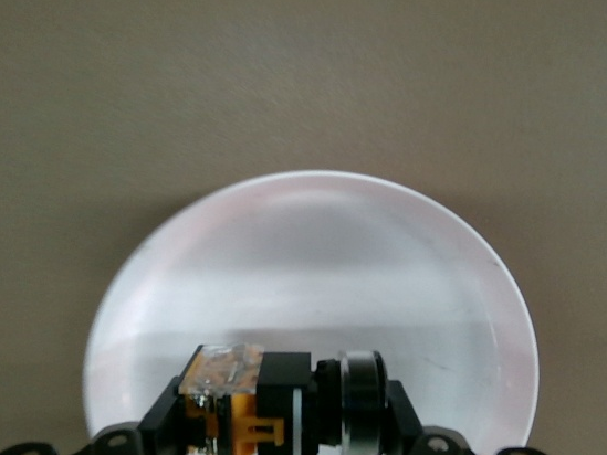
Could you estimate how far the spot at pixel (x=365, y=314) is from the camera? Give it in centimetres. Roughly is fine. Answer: It's roughly 19 centimetres from the lens.
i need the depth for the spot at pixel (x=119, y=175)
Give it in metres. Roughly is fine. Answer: Somewhere near 0.18 metres.
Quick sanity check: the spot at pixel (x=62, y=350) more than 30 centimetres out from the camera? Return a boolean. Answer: False
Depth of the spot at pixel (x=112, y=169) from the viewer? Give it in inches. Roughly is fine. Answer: 7 inches, roughly.
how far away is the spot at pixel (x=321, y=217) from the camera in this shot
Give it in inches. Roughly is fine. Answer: 7 inches or so.
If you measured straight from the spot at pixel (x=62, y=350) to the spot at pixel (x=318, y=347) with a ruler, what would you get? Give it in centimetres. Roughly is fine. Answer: I get 11 centimetres.
